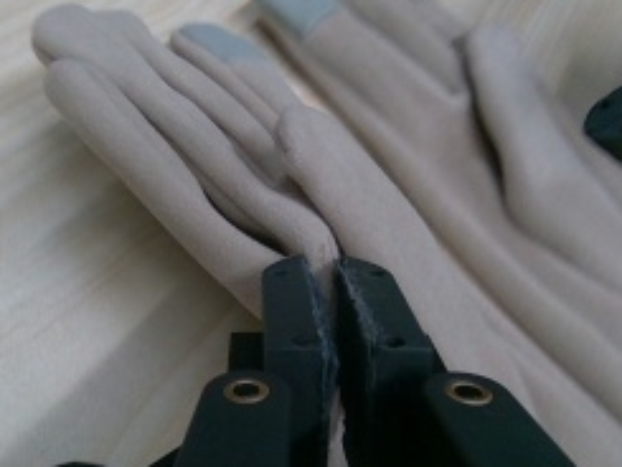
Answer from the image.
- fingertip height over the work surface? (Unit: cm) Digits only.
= 3
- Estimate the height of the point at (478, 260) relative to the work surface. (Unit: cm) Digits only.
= 0
